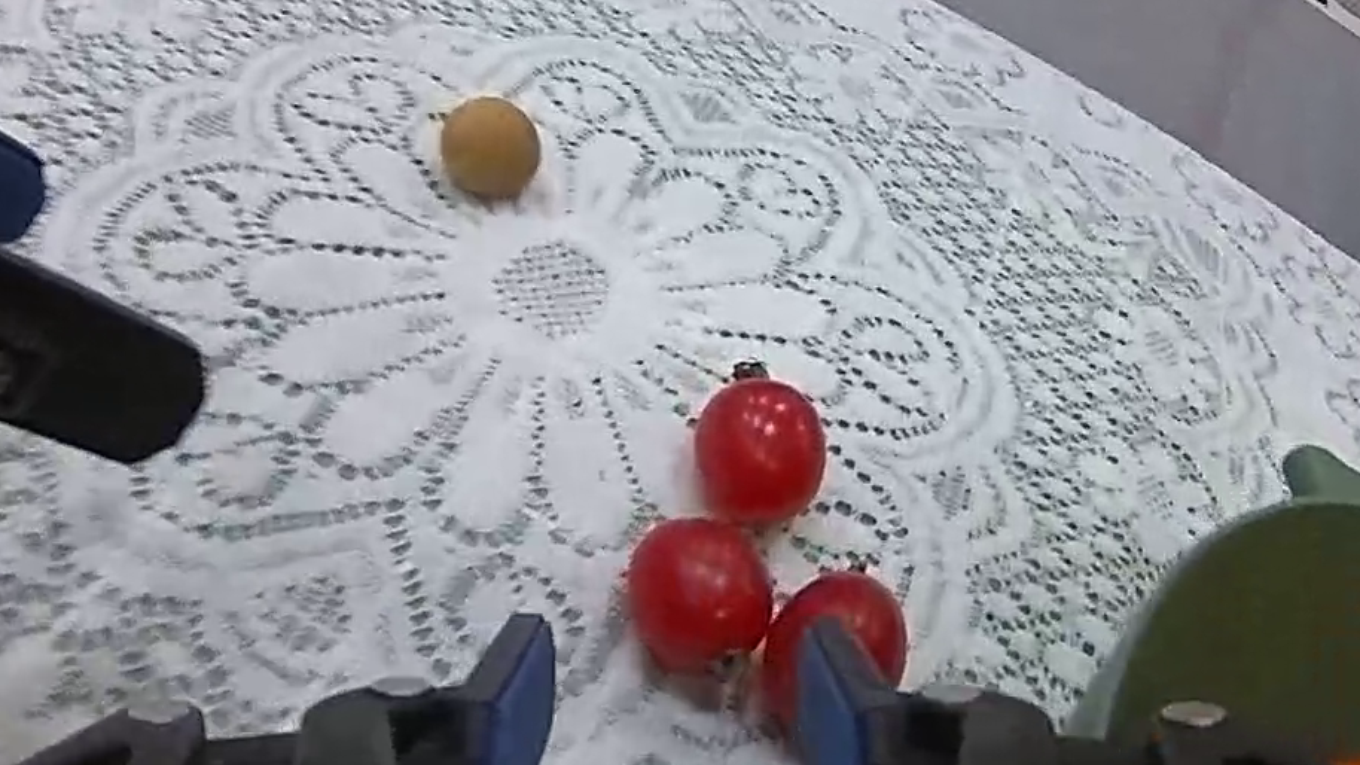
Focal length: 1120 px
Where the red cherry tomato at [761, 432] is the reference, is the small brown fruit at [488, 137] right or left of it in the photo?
left
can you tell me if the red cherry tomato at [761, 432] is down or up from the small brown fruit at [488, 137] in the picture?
down
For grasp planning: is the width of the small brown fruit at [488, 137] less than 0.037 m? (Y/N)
Y
